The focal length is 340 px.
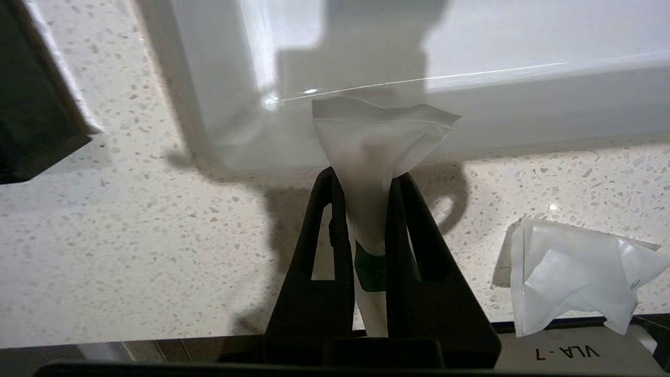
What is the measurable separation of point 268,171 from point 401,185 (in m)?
0.098

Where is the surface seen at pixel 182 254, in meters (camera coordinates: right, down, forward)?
(-0.099, 0.041, 0.221)

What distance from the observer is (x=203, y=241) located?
0.216 metres

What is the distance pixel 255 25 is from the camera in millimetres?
257

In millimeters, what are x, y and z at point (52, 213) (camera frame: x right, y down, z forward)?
(-175, 14, 210)

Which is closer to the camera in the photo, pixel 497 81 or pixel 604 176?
pixel 604 176

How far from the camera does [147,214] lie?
20.8 centimetres

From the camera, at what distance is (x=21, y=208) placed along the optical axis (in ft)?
0.684

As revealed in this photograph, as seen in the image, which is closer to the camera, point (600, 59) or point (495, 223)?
point (495, 223)

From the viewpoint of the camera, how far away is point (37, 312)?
0.832 feet

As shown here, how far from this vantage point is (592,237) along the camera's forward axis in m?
0.202

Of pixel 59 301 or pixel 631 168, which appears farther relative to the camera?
pixel 59 301

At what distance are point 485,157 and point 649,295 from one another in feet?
0.515

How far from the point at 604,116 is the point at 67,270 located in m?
0.368

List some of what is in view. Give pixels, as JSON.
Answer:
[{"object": "sachet", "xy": [377, 131]}]

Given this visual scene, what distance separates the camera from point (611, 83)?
25.4 cm

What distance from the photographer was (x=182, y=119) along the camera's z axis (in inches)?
7.20

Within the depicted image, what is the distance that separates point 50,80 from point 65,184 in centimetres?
6.5
